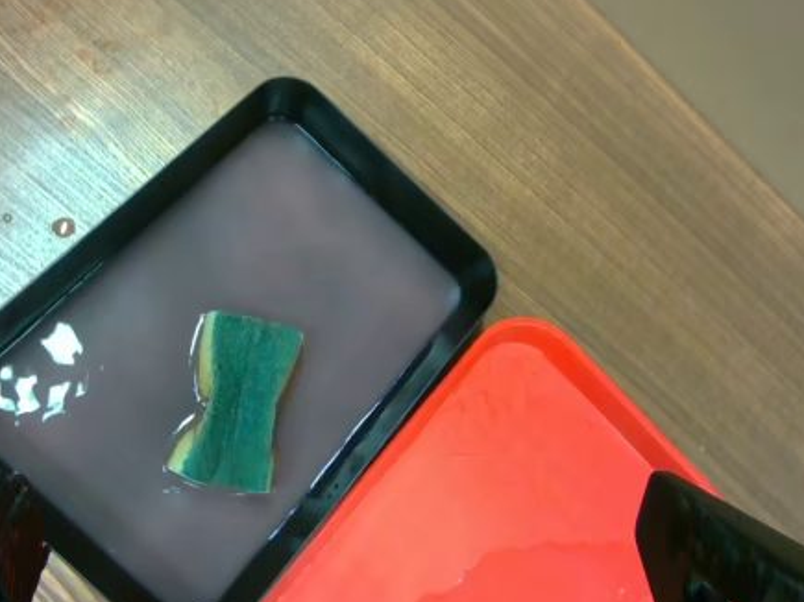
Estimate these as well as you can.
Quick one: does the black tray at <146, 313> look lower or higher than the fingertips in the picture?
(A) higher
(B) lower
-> A
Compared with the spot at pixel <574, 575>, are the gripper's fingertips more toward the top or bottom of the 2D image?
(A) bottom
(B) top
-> B
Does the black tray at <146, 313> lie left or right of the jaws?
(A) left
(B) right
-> A
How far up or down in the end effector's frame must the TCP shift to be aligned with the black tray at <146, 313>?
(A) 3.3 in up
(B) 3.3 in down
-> B
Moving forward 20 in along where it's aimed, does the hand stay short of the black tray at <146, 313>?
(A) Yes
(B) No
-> B
